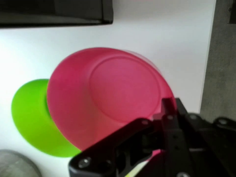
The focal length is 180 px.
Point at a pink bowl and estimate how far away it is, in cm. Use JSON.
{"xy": [124, 88], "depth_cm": 19.9}
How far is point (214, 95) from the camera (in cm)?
103.3
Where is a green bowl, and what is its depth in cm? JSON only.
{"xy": [33, 122], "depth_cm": 27.1}
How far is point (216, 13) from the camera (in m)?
0.900
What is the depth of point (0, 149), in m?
0.328
